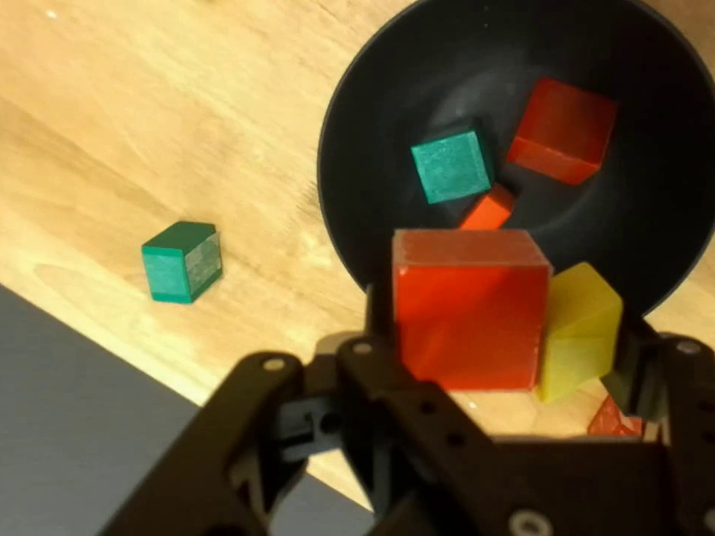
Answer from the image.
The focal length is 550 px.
point column 192, row 277 distance to camera ... 33.7 centimeters
the green cube at column 451, row 164 distance to camera ... 26.9 centimeters
the orange block at column 488, row 208 distance to camera ... 26.9 centimeters
point column 130, row 177 distance to camera ... 36.1 centimeters
the red block at column 565, row 129 distance to camera ... 24.3 centimeters
the red cube at column 471, row 324 distance to camera ... 12.2 centimeters
